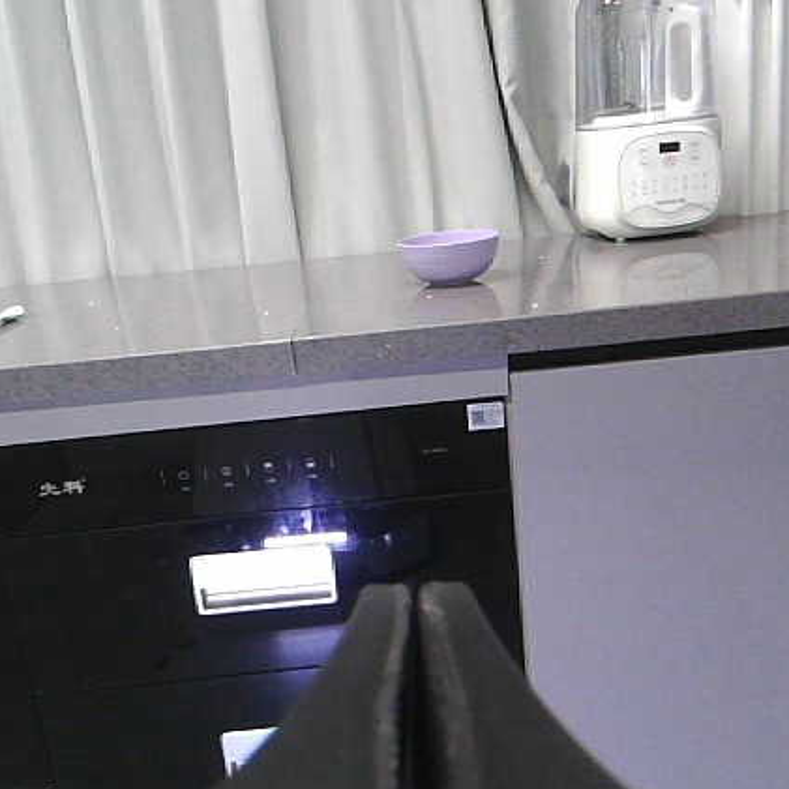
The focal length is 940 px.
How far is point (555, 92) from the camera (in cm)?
156.9
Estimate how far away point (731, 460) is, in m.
1.054
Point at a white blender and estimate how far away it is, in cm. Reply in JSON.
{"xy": [649, 132], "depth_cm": 135.9}
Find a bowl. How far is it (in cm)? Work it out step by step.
Position in the image: (441, 257)
Opposite edges: (403, 262), (494, 254)
Apparent size = √((494 - 403)² + (262 - 254)²) = 91 px
True size ≈ 11.7 cm
Distance = focal length · true size / apparent size = 940 · 11.7 / 91 = 120.9 cm
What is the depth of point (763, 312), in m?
0.990
